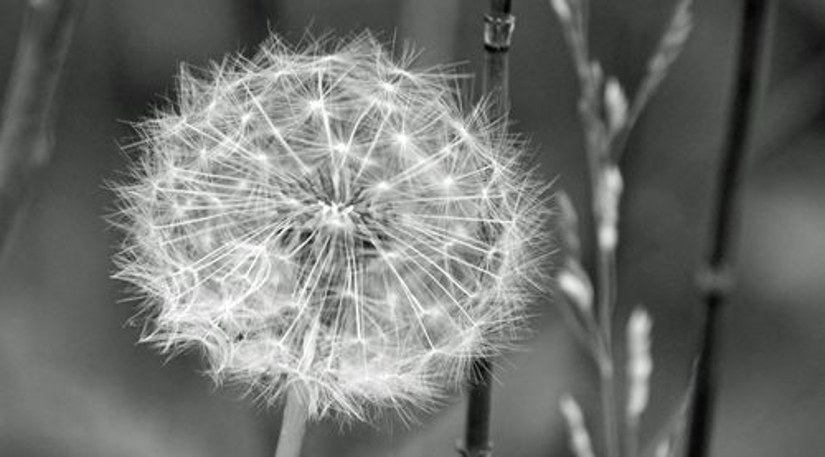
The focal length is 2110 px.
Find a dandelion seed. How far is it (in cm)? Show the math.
Position in the image: (329, 230)
Edge pixels: (117, 187), (537, 269)
Span in the image = sqrt((537 - 117)^2 + (269 - 187)^2) = 428 px
Physical span ≈ 4.4 cm
Distance from the camera = focal length * physical span / span in the image = 2110 * 4.4 / 428 = 21.7 cm
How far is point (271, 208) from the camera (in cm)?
21.3
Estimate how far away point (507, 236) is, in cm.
21.7
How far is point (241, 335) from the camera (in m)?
0.212
